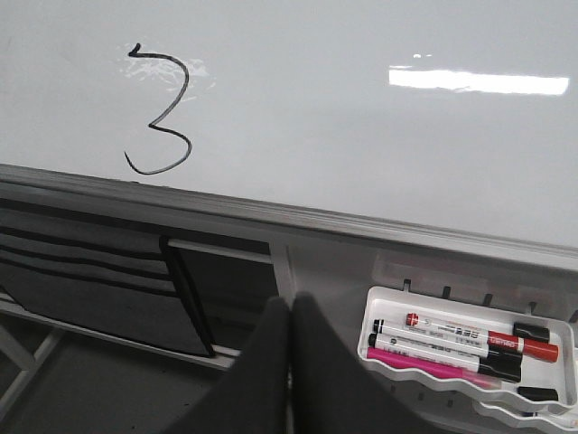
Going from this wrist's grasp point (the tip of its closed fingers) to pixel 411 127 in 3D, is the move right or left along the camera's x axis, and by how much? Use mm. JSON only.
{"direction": "right", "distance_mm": 91}

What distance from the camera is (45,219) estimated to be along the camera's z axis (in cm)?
57.8

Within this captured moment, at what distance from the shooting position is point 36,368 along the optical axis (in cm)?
115.9

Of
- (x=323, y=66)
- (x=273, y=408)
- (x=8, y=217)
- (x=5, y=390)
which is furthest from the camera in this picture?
(x=5, y=390)

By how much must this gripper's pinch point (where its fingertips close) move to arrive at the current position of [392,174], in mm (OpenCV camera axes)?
(79, -59, 239)

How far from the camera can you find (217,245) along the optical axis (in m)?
0.517

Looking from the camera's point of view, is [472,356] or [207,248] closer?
[472,356]

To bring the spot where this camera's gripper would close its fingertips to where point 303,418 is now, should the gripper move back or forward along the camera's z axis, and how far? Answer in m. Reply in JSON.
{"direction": "back", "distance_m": 0.041}

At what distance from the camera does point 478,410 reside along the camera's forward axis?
42.5 cm

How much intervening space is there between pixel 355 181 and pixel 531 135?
0.132 meters

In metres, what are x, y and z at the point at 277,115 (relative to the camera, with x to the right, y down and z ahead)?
(-0.013, -0.078, 0.374)

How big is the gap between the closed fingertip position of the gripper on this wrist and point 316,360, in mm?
36

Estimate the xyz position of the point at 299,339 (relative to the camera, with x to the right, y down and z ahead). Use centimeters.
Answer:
(0.1, 2.7, 9.1)

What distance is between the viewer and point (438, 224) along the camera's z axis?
1.167ft

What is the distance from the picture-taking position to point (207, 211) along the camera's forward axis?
41.3 centimetres

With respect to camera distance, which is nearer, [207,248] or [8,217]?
[207,248]

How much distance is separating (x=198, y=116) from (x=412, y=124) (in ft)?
0.611

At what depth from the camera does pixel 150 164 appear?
42.5 centimetres

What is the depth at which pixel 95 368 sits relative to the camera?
47.31 inches

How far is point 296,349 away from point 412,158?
282 mm

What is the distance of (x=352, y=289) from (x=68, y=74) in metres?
0.365

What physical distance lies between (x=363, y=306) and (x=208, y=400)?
461 millimetres

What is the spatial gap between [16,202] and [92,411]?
2.489ft

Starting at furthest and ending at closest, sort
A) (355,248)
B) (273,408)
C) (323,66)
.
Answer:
1. (355,248)
2. (323,66)
3. (273,408)

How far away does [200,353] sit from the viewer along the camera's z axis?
722 mm

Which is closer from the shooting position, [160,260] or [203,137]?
[203,137]

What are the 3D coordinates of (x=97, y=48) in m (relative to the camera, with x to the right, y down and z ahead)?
(-0.180, -0.147, 0.413)
